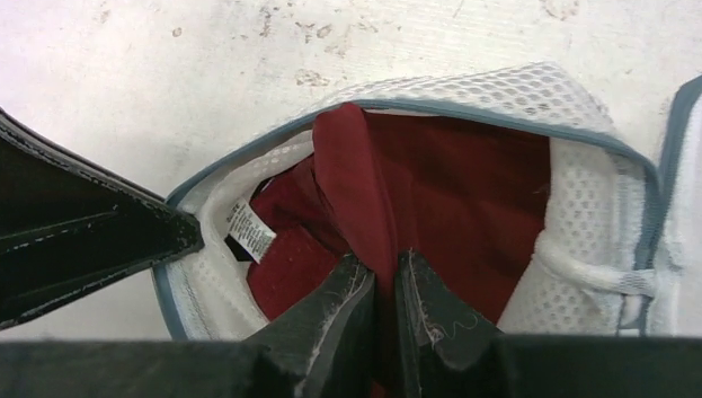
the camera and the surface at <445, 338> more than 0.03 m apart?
yes

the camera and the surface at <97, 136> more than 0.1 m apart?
yes

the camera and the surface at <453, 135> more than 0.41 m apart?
no

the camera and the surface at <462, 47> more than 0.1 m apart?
yes

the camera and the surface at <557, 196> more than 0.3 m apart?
no

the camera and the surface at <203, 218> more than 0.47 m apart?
no

